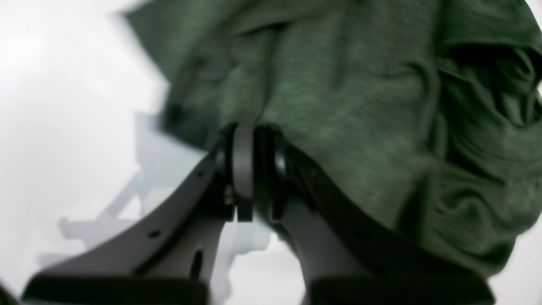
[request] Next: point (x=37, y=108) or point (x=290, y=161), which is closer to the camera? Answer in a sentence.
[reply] Point (x=290, y=161) is in front.
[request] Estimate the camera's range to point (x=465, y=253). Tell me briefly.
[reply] 16.6 centimetres from the camera.
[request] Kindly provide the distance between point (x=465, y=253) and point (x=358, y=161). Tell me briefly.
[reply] Best guess: 11.3 centimetres.
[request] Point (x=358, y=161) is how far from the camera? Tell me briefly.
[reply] Around 14.2 centimetres.
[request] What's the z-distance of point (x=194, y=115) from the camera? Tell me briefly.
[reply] Maybe 12.5 centimetres.
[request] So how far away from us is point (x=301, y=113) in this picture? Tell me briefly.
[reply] Depth: 13.4 centimetres.
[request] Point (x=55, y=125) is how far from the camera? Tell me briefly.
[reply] Maybe 12.2 centimetres.
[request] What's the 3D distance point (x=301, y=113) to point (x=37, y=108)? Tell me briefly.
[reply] Roughly 14.0 centimetres in a straight line.
